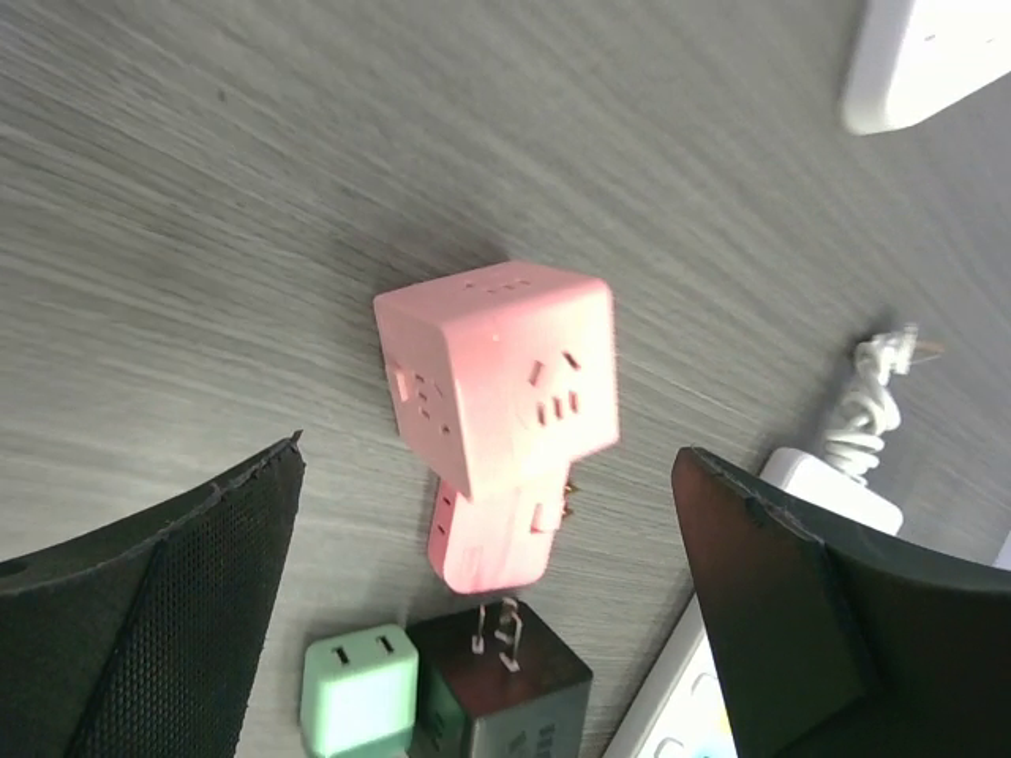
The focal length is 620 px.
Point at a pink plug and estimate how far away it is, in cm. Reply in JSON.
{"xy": [490, 537], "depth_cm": 25.4}
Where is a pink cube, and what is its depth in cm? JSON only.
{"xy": [506, 371], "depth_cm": 18.4}
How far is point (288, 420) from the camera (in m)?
0.21
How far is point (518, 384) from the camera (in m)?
0.19
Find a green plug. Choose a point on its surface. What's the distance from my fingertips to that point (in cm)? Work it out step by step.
Where the fingertips would meet: pixel (493, 458), depth: about 14.9 cm
Green plug: pixel (360, 687), depth: about 22.9 cm
Ahead = object depth - fingertip depth = 22.9 - 14.9 = 8.0 cm
Right of the fingertips: about -5.1 cm
Down from the fingertips: about 9.5 cm
Straight-line distance = sqrt(ahead^2 + right^2 + down^2) = sqrt(8.0^2 + (-5.1)^2 + 9.5^2) = 13.4 cm
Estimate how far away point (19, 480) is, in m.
0.18
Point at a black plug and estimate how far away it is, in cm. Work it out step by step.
Position in the image: (506, 695)
Edge pixels: (419, 679), (591, 679)
Size in the image = 591 - 419 = 172 px
Actual size: about 6.9 cm
Distance = focal length * actual size / size in the image = 620 * 6.9 / 172 = 24.9 cm
